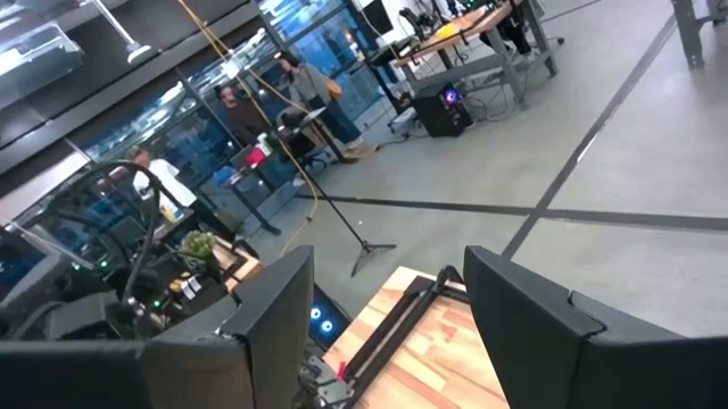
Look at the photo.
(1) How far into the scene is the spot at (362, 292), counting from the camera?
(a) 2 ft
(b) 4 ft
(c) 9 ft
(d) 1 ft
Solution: (c)
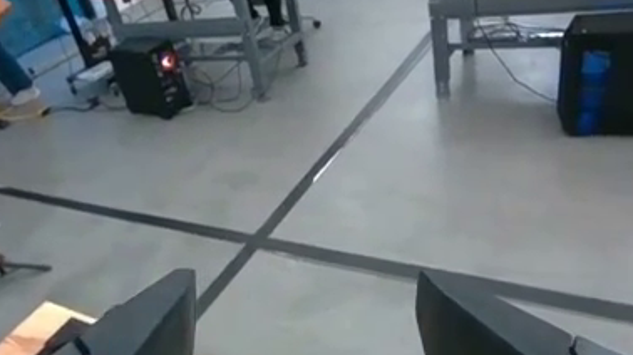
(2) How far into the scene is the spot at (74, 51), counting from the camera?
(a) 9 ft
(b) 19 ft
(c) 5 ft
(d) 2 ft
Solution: (b)
